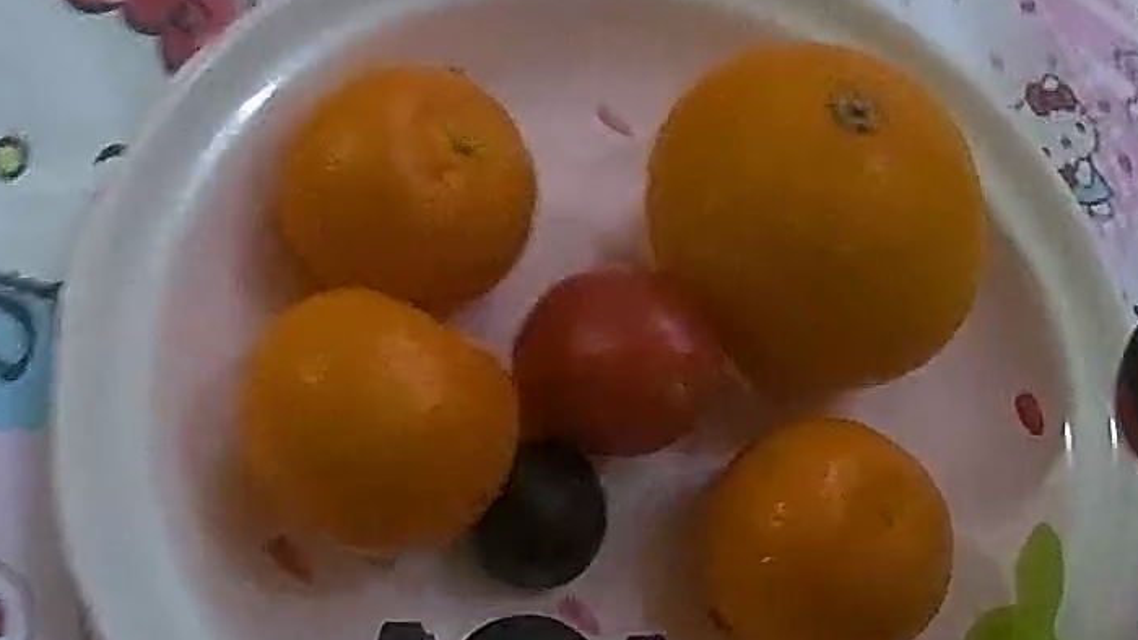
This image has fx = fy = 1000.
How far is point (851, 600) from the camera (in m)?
0.146
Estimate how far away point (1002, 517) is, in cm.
17.9
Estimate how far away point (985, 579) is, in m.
0.175
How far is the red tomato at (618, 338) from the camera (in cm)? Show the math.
Physical span ≈ 3.0 cm
Opposite edges: (618, 268), (618, 455)
Apparent span = 455 − 268 = 187 px
Depth = focal length × physical span / apparent span = 1000 × 3.0 / 187 = 16.0 cm
